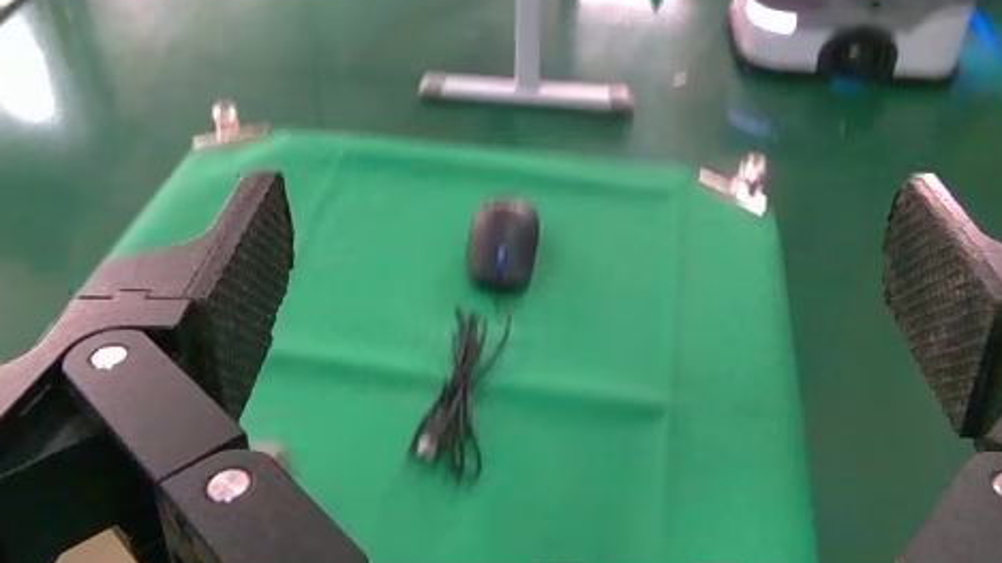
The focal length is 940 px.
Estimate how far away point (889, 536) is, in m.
1.390
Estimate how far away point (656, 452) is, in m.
0.654
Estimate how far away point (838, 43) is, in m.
2.355
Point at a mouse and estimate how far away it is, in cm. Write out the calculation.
Location: (504, 240)
Endpoints: (496, 292), (510, 198)
Size in the image = sqrt((510 - 496)^2 + (292 - 198)^2) = 95 px
True size: about 8.4 cm
Distance = focal length * true size / size in the image = 940 * 8.4 / 95 = 83.1 cm
